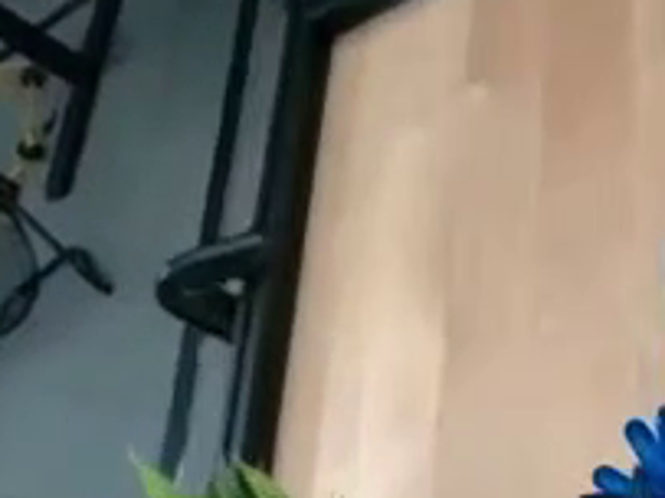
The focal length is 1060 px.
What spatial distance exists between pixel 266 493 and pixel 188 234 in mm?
2059

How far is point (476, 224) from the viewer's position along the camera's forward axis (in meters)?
0.474

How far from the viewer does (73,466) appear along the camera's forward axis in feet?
7.424

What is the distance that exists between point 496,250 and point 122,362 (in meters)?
1.928

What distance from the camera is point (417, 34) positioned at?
0.571m

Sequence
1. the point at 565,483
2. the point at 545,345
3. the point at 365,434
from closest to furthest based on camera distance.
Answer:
the point at 565,483
the point at 545,345
the point at 365,434

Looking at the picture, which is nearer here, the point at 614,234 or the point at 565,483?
the point at 565,483

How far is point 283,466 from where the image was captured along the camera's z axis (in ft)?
1.615

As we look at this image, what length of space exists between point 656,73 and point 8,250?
2404 mm

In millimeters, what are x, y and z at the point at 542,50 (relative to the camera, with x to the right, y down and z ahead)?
(98, -92, 496)

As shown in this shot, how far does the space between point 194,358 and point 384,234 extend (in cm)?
163.8

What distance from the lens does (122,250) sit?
252.4cm

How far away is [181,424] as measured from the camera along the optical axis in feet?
6.736

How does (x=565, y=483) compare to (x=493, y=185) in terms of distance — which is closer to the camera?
(x=565, y=483)

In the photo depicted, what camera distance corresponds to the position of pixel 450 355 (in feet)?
1.473

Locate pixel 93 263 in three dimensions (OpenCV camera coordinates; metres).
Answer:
(-0.521, 0.041, 2.557)

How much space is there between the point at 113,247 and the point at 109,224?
7.5 cm

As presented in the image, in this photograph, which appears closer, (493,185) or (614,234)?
(614,234)

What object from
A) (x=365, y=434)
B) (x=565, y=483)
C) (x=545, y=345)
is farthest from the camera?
(x=365, y=434)

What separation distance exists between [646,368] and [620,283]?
0.041 m

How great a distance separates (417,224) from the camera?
0.502m

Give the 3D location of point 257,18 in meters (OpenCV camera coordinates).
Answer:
(-0.155, -0.521, 2.573)

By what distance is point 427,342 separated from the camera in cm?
46.2
